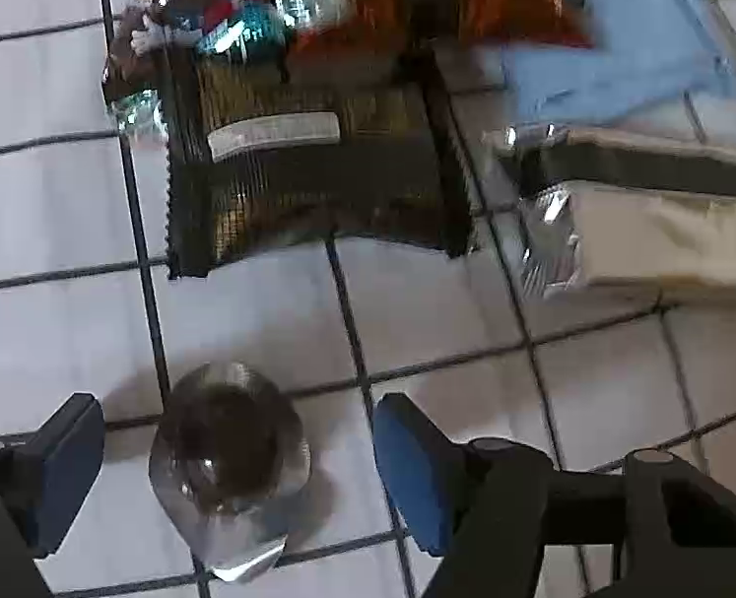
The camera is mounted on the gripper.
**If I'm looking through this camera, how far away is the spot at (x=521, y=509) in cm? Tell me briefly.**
8.6cm or so.

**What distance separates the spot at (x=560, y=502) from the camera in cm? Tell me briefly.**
Estimated at 9.3cm.

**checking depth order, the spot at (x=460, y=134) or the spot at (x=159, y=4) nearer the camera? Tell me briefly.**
The spot at (x=159, y=4) is nearer the lens.

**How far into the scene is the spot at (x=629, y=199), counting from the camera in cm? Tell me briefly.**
Around 19.4cm.

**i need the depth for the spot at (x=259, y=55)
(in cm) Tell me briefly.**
Close to 16.8cm.

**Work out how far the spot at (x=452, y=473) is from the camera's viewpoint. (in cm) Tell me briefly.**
Close to 10.3cm.

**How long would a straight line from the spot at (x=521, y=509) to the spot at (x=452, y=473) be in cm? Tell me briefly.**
The distance is about 1.8cm.

